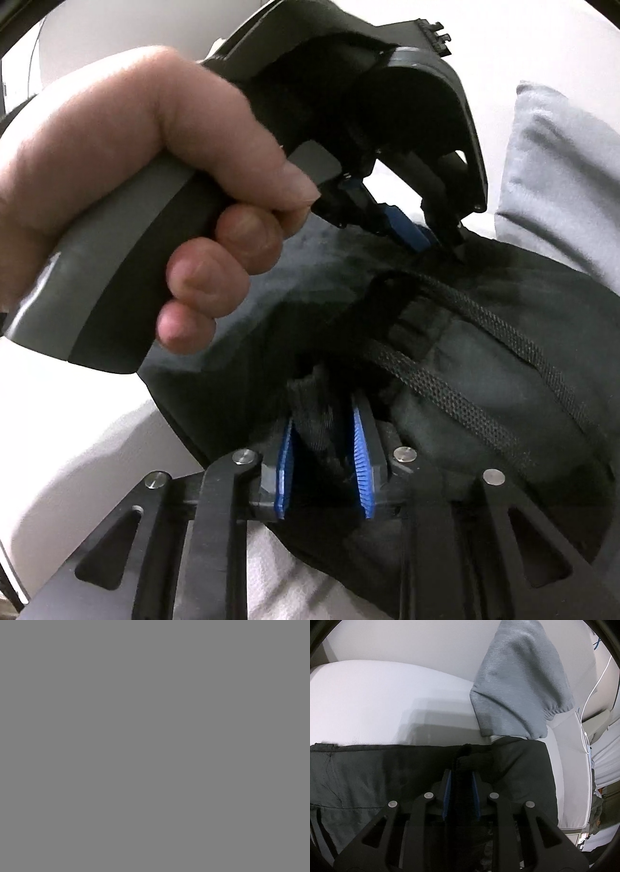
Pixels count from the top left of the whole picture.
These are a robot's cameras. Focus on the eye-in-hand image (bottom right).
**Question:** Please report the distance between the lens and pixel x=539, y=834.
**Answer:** 4.0 centimeters

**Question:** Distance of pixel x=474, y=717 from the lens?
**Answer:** 19.5 centimeters

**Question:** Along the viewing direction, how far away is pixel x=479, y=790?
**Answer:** 8.4 centimeters

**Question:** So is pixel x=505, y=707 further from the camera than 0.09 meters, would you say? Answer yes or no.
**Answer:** yes

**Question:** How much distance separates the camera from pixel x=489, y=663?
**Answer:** 16.0 centimeters

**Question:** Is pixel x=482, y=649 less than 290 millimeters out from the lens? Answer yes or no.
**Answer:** yes

